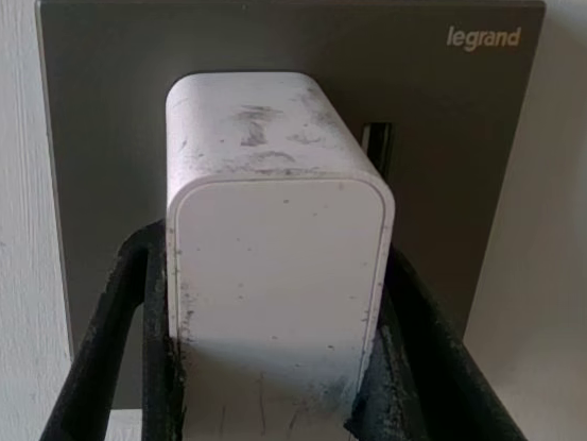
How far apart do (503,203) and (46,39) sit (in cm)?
9.9

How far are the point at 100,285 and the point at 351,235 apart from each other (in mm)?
66

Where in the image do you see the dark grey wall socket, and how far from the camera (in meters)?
(113, 98), 0.124 meters

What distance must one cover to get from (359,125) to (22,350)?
0.090 meters

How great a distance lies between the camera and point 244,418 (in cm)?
10.7

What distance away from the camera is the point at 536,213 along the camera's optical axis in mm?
157

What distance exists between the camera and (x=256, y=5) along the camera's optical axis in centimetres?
12.2

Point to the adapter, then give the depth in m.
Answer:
(278, 309), 0.098 m

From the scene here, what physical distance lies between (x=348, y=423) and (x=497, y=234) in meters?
0.066

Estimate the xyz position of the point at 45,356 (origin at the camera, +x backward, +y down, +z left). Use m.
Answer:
(-0.153, 0.032, 0.058)

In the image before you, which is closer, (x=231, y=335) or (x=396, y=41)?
(x=231, y=335)

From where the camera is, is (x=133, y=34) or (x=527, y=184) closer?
(x=133, y=34)

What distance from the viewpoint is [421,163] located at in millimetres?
140

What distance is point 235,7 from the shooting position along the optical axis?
122 mm

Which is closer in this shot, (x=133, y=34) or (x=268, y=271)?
(x=268, y=271)

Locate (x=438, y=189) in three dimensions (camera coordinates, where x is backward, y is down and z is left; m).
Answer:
(-0.143, -0.006, -0.028)

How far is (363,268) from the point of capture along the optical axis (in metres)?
0.097

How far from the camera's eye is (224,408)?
10.6cm

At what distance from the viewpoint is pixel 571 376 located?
0.178 meters
